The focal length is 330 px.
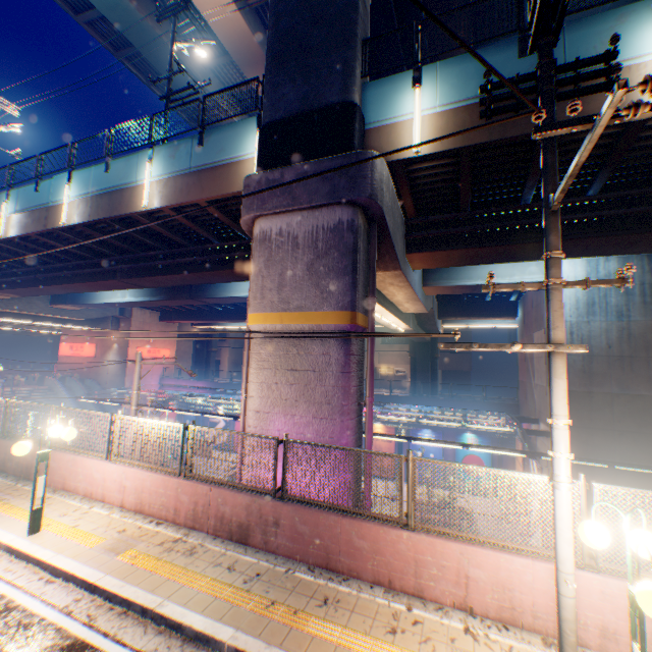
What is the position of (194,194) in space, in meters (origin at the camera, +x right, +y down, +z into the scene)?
(-4.70, -4.70, 11.62)

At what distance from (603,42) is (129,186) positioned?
1516 centimetres

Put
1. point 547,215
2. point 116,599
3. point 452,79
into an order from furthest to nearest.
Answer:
point 452,79 → point 116,599 → point 547,215

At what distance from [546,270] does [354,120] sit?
22.1 ft

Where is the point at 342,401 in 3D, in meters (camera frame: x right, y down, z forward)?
(0.41, 1.86, 7.99)

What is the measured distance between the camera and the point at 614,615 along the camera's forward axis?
443cm

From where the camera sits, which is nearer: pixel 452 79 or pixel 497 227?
pixel 452 79

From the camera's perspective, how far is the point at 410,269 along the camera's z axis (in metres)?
13.0

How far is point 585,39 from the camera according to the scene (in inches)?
292

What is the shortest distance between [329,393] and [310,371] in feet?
2.51

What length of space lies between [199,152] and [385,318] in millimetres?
11814

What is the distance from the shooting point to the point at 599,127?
3037 mm

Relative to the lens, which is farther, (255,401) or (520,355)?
(520,355)

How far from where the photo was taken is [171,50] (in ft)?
45.5

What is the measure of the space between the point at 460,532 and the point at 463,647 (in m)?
1.47

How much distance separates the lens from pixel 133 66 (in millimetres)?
24047

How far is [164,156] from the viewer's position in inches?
488

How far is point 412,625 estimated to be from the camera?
4832 millimetres

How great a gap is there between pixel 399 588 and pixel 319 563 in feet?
4.84

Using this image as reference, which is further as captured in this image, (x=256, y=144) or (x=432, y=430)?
(x=432, y=430)

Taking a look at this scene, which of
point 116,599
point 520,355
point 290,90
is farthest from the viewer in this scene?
point 520,355

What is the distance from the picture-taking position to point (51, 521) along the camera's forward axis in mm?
7383

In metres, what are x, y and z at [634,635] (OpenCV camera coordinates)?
(3.10, 3.11, 3.28)
